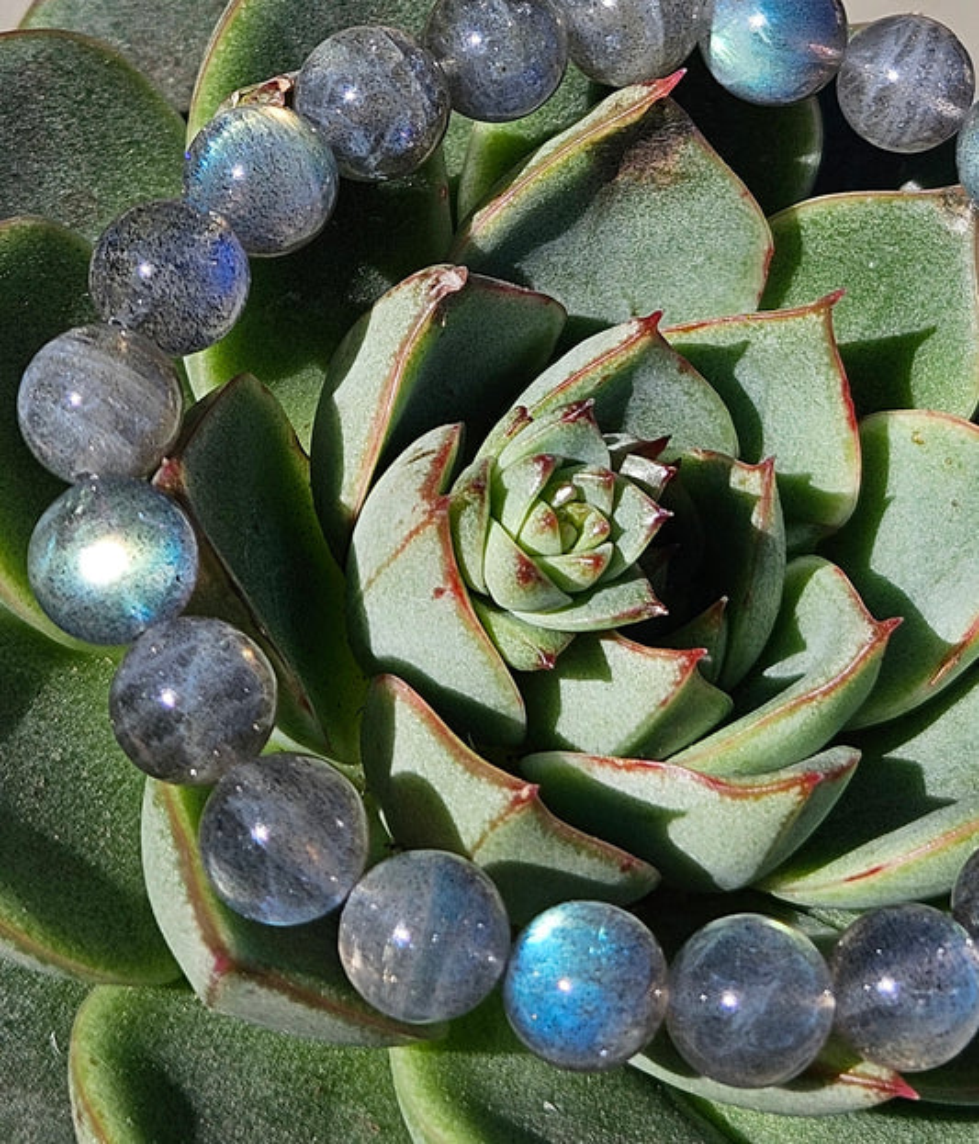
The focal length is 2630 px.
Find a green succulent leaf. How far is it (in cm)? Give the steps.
Pixel: (625, 219)
Edge pixels: (478, 212), (765, 226)
Apparent span = √((765 − 478)² + (226 − 212)²) = 287 px
Physical span ≈ 1.5 cm
Distance from the camera = focal length × physical span / apparent span = 2630 × 1.5 / 287 = 13.7 cm
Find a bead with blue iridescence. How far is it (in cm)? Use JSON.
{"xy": [425, 935], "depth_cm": 12.0}
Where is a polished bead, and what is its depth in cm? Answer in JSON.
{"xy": [748, 1001], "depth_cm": 12.1}
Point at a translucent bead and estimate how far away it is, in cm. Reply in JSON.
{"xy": [283, 838], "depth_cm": 12.0}
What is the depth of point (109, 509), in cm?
12.4
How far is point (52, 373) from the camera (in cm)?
12.5
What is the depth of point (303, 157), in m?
0.134
